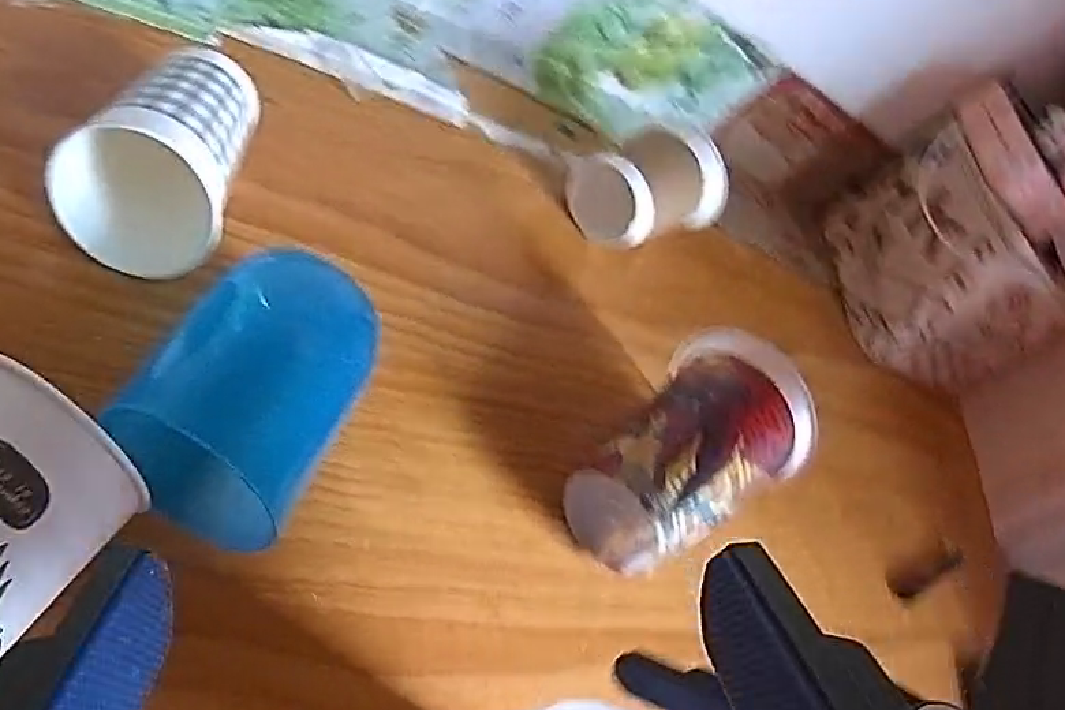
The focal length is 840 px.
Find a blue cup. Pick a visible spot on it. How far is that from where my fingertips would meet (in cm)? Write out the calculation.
Where the fingertips would meet: at (426, 554), depth ≈ 13.1 cm
Blue cup: at (224, 423), depth ≈ 25.3 cm
Forward = object depth − fingertip depth = 25.3 − 13.1 = 12.2 cm
Right of the fingertips ≈ -6.2 cm
Down from the fingertips ≈ -0.8 cm
Distance = √(forward² + right² + down²) = √(12.2² + (-6.2)² + (-0.8)²) = 13.7 cm
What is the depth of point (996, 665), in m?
0.132
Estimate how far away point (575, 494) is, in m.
0.372
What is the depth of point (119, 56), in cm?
38.0
